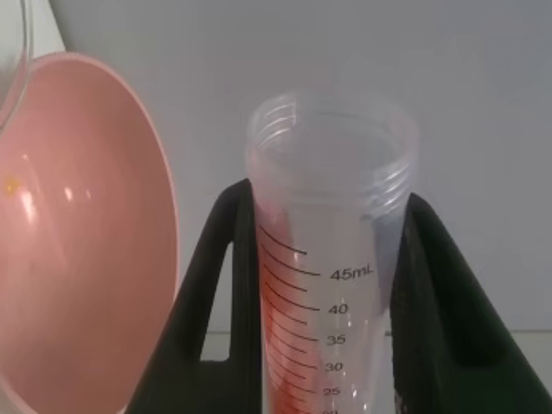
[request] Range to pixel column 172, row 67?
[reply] Roughly 0.312m.
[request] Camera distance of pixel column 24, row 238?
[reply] Roughly 0.232m.
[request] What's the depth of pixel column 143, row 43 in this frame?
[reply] Roughly 0.307m.
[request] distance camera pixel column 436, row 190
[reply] Roughly 0.327m.
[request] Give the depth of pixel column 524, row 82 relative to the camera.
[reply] Roughly 0.286m.
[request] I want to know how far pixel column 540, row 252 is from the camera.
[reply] Roughly 0.337m.
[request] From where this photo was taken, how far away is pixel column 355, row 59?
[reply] Roughly 0.294m.
